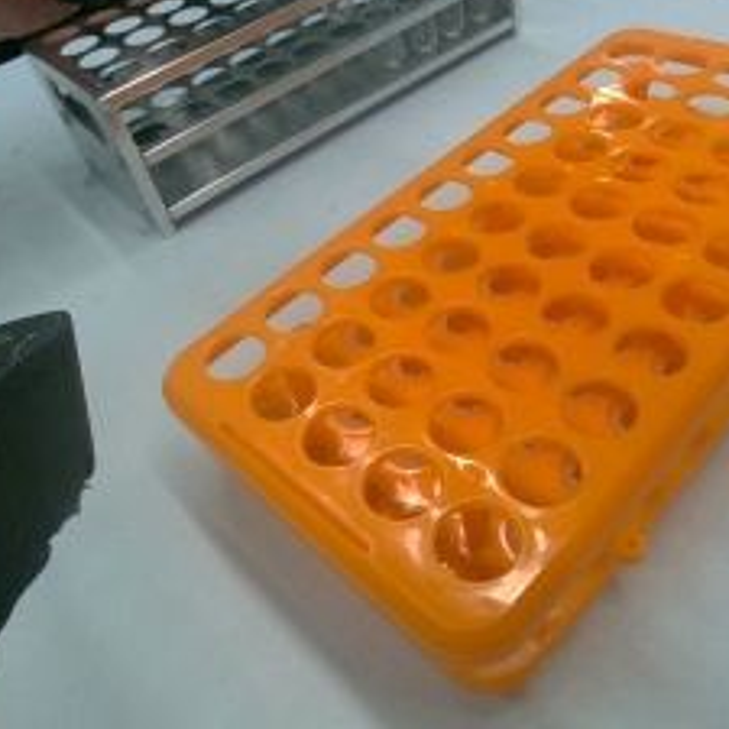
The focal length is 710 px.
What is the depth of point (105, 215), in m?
0.359
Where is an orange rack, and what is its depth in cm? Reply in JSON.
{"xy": [471, 390], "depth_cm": 17.8}
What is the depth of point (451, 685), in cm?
17.6
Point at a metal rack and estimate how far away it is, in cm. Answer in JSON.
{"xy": [238, 56], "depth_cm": 33.3}
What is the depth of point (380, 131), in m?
0.367
